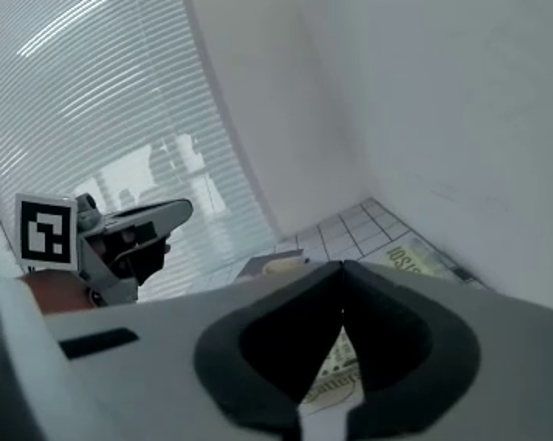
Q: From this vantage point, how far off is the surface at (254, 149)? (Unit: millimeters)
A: about 610 mm
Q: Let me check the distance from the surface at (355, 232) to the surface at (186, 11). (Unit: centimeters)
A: about 73.3 cm
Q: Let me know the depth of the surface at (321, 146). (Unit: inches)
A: about 23.4 in
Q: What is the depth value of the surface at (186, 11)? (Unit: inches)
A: about 18.7 in
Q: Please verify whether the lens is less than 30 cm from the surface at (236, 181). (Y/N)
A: N
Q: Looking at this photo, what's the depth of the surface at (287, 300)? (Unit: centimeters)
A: about 8.7 cm
